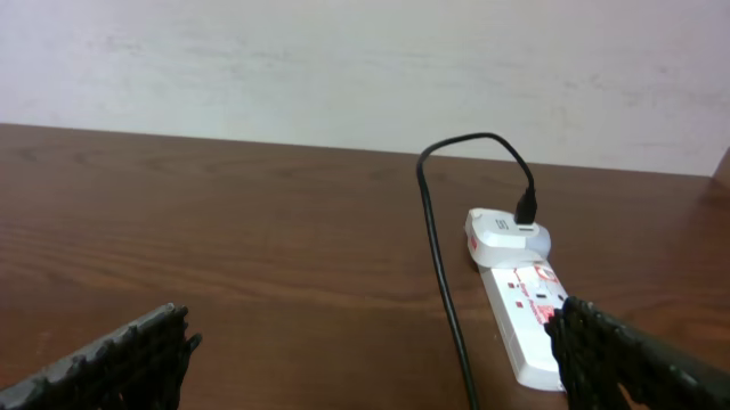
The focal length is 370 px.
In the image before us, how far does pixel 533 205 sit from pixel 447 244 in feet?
0.316

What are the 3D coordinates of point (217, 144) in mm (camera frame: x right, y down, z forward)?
(-233, -96, 595)

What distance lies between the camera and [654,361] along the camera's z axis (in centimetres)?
6.4

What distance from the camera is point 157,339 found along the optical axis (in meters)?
0.080

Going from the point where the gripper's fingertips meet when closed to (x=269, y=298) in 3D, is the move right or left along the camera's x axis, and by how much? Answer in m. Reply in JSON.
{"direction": "left", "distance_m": 0.079}

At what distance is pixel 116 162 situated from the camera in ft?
1.727

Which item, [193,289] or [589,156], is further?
[589,156]

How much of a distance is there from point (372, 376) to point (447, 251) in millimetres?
166

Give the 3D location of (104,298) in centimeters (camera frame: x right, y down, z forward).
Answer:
(-21.7, 8.1, 30.9)

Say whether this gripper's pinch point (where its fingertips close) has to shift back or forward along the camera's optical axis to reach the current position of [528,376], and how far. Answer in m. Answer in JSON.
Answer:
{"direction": "forward", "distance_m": 0.157}

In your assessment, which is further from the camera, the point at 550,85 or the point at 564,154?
the point at 564,154

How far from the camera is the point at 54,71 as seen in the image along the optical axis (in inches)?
22.78

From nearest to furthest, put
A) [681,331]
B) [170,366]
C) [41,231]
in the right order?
[170,366] → [681,331] → [41,231]

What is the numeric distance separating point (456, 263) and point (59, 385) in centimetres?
34.1

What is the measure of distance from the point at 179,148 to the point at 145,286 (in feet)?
1.020

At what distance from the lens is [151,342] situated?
7.8 cm

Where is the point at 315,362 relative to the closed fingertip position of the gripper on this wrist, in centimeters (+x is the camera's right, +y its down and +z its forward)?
(-3.3, 8.1, 17.2)

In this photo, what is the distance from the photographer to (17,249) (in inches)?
14.16

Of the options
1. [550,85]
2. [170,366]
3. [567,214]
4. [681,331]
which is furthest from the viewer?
[550,85]

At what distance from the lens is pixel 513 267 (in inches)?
13.09

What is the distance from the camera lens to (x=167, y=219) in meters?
0.412

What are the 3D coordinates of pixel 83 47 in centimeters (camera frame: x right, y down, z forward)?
(-42.2, -23.8, 55.7)

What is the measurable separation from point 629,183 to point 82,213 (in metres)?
0.723

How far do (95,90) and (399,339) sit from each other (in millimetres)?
619

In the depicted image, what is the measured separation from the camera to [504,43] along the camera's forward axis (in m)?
0.514

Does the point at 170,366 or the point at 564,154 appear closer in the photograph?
the point at 170,366

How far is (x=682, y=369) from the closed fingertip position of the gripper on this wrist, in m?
0.064
